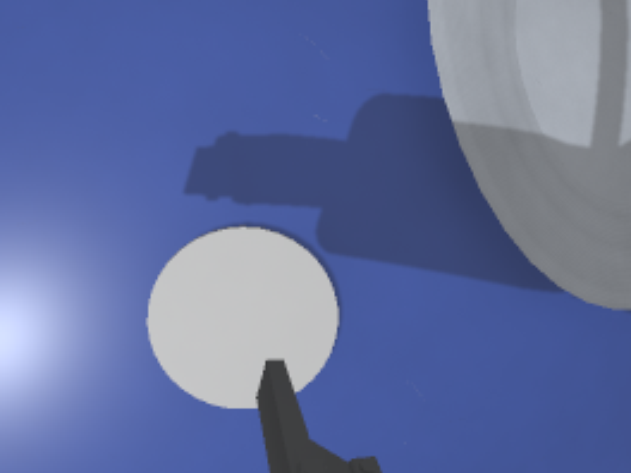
1. From this vantage point, how far off is the plate located at (591, 68) in mm? Roughly is fine. Leave out the unit.
257
2. What's the depth of the coaster located at (240, 314) in this frame in mm? Roughly is fine. Leave out the unit.
245
3. The surface at (491, 352) nearer to the lens than the surface at (345, 27)? (yes/no)
no
4. What's the z-distance of the surface at (371, 175) from the camera in mm? Roughly is fine. Leave out the unit.
249
5. Let me know the depth of the surface at (192, 244). Answer in mm. Roughly is fine. Leave out the unit.
235
